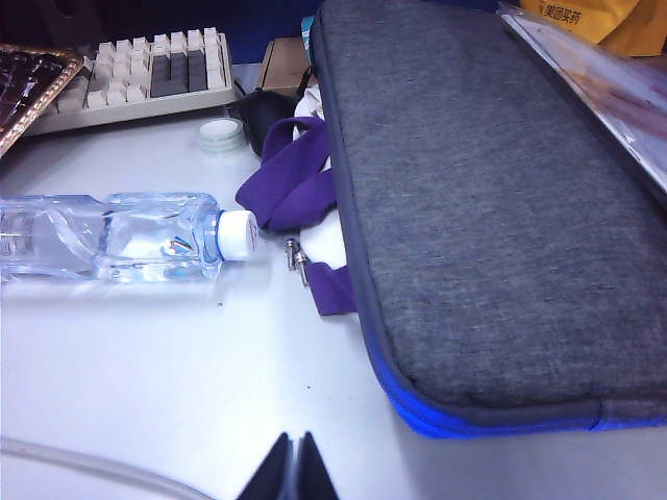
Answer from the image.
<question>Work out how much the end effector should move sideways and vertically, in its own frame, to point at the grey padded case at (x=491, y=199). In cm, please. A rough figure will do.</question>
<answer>right by 9 centimeters, down by 3 centimeters</answer>
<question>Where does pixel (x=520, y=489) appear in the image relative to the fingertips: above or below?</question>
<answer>below</answer>
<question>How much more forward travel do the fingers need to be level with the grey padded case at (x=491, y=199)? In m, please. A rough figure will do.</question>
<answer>0.17 meters</answer>
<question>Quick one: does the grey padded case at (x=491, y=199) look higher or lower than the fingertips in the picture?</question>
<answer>higher</answer>
